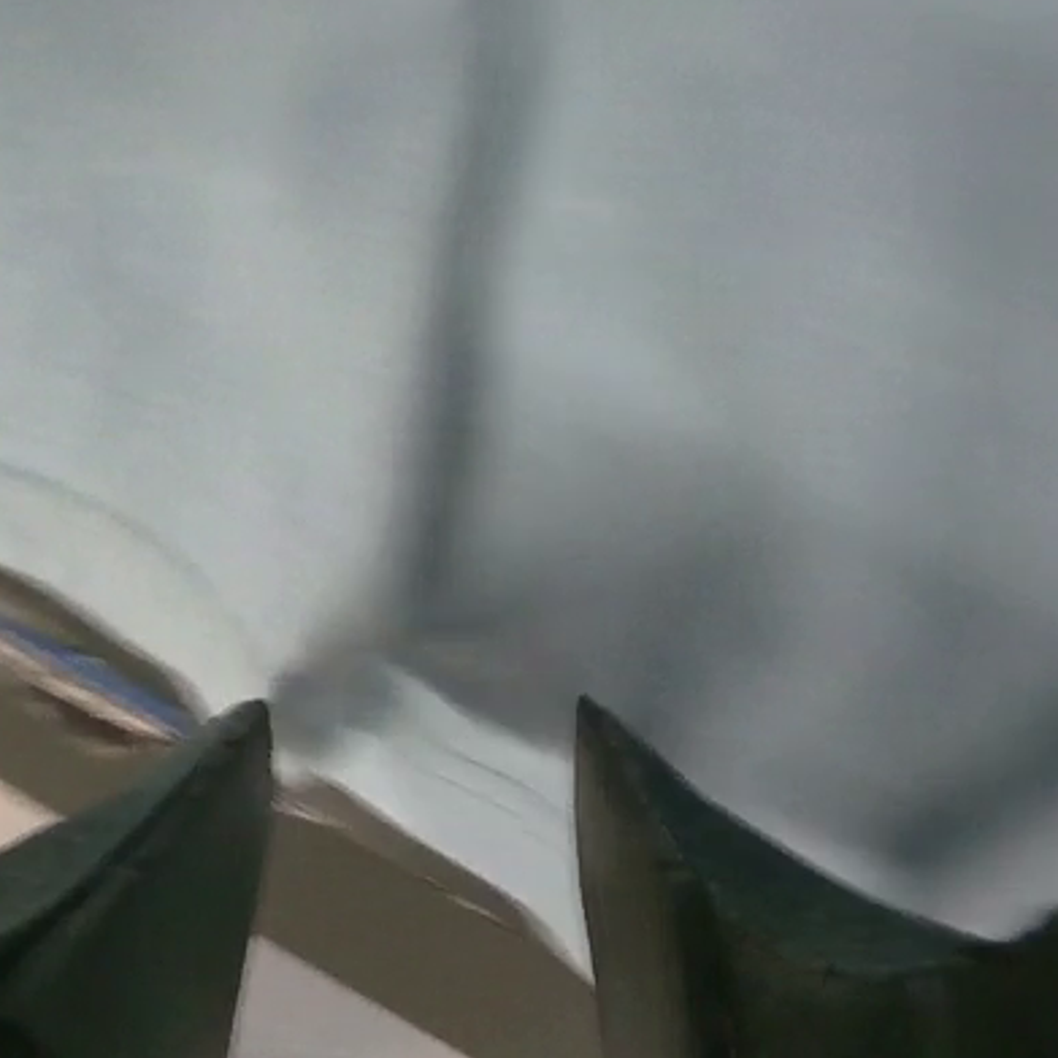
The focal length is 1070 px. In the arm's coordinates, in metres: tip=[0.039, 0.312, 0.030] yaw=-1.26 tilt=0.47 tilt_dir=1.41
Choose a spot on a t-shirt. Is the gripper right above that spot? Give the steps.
T-shirt: pixel (788, 312)
Where the gripper would land: (468, 661)
Error right in the image ≈ 0.036 m
Error up in the image ≈ 0.060 m
Image right, in the arm's axes = (cos(yaw), sin(yaw)) = (cos(-1.26), sin(-1.26)) = (0.306, -0.952)
Image up, in the arm's axes = (-sin(yaw), cos(yaw)) = (0.952, 0.306)
Move = error right × image right + error up × image up = 0.036 × (0.306, -0.952) + 0.060 × (0.952, 0.306) = (0.068, -0.016) m
Goal = tip + move = (0.039, 0.312) + (0.068, -0.016) = (0.107, 0.296) m
Length of the move = √(0.068² + (-0.016)²) = 0.070 m
Lined up (within 0.02 m)? 0.070 ≥ 0.02, so no
